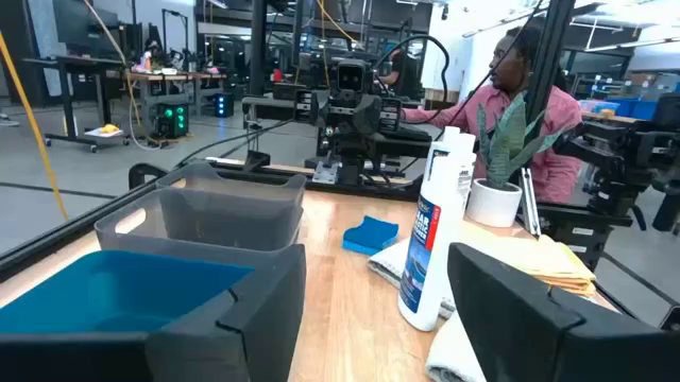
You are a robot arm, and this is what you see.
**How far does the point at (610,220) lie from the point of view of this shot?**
approximately 0.754 meters

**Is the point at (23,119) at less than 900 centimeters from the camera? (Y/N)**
Y

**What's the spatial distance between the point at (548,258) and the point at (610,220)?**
approximately 0.393 meters

